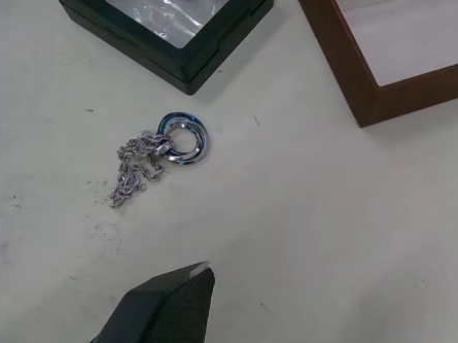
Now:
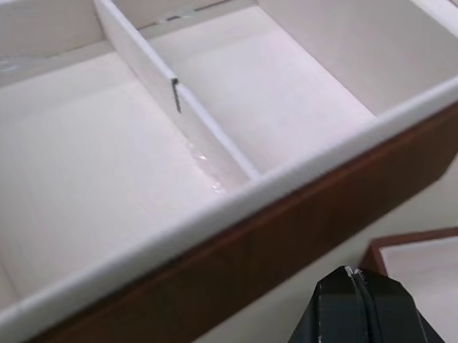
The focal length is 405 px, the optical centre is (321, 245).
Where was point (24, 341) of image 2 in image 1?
on the gripper
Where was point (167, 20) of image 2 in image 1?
out of view
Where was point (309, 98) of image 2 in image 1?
out of view
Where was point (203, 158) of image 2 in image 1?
out of view
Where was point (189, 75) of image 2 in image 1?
out of view
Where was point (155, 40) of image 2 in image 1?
out of view
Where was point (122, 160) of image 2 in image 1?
out of view
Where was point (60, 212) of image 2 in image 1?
out of view
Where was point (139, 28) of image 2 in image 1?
out of view
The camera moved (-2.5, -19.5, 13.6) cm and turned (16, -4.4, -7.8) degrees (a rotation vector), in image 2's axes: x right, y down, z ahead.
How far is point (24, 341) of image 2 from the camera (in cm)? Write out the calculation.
In image 1: it moves with the camera, so can't triangulate
Depth ≈ 7.9 cm
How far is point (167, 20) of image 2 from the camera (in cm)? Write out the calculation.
In image 1: out of view, so can't triangulate
Depth ≈ 19.2 cm
